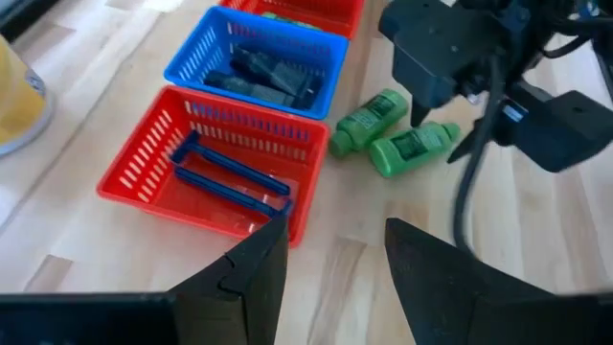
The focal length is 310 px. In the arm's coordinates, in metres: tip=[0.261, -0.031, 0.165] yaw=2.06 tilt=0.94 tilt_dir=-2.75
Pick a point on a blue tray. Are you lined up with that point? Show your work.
Blue tray: at (311, 49)
Where the gripper would land if lowered vertically: (292, 319)
Error right in the image ≈ 0.006 m
Error up in the image ≈ 0.264 m
Image right, in the arm's axes = (cos(yaw), sin(yaw)) = (cos(2.06), sin(2.06)) = (-0.470, 0.883)
Image up, in the arm's axes = (-sin(yaw), cos(yaw)) = (-0.883, -0.470)
Move = error right × image right + error up × image up = 0.006 × (-0.470, 0.883) + 0.264 × (-0.883, -0.470) = (-0.236, -0.119) m
New position = tip + move = (0.261, -0.031) + (-0.236, -0.119) = (0.025, -0.150) m
Length of the move = √((-0.236)² + (-0.119)²) = 0.264 m
Lined up (within 0.02 m)? 0.264 ≥ 0.02, so no
